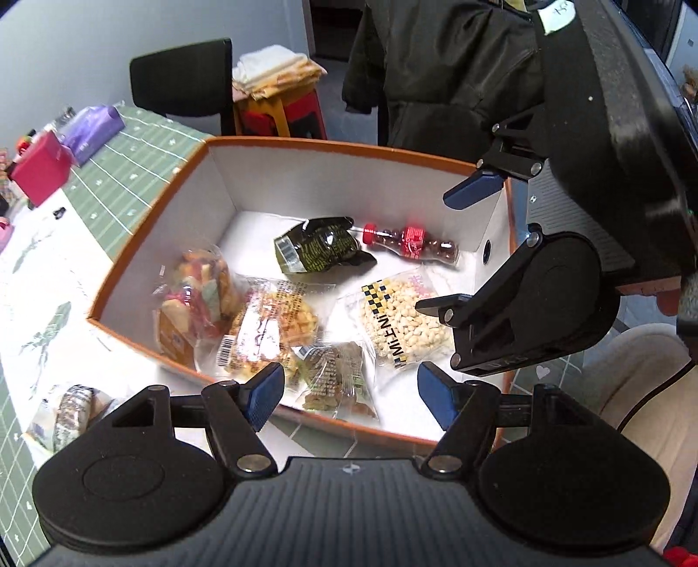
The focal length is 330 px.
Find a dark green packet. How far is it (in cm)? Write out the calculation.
Location: (316, 244)
Opposite edges: (275, 252), (355, 238)
Span in pixels = sqrt((355 - 275)^2 + (252 - 238)^2) = 81 px
Physical span ≈ 8.7 cm
Depth = focal length * physical span / span in pixels = 330 * 8.7 / 81 = 35.4 cm
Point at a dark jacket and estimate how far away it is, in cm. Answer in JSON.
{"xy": [454, 67], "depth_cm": 48.9}
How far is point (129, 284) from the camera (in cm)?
23.6
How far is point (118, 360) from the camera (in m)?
0.296
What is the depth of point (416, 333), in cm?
27.3
